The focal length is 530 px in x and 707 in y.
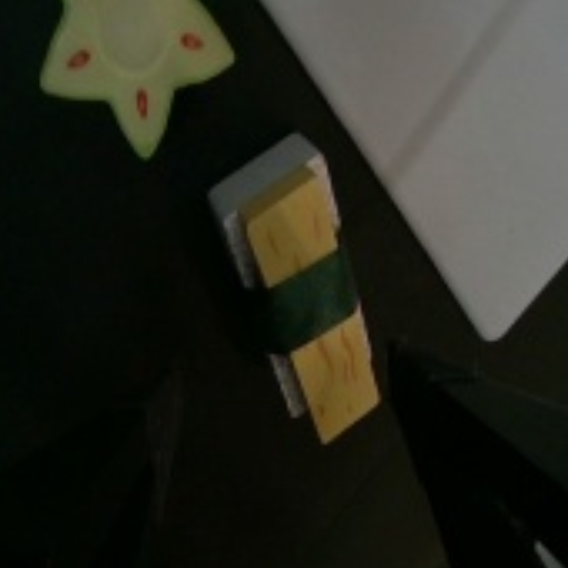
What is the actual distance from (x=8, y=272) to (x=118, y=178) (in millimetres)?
42

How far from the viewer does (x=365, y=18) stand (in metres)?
0.159

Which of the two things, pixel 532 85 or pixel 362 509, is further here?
pixel 362 509

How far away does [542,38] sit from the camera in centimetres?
17.5

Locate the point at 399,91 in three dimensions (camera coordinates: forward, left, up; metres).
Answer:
(0.170, -0.037, 0.047)

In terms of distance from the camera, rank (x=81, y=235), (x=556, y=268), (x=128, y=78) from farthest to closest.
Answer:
(x=556, y=268)
(x=81, y=235)
(x=128, y=78)

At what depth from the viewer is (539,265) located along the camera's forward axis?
0.700 feet

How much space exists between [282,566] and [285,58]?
178mm

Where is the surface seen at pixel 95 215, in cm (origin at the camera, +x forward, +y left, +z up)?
(16.2, 5.9, 1.6)

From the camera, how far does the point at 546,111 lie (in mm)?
186

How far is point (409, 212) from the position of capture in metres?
0.189

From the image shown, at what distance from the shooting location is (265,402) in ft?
0.680

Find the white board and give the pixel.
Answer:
(512, 68)

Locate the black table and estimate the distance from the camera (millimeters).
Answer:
(48,369), 179 millimeters

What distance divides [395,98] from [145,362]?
0.110 metres

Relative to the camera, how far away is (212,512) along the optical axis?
22.4cm

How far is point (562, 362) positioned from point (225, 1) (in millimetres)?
193

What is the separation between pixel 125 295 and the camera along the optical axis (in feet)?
0.575
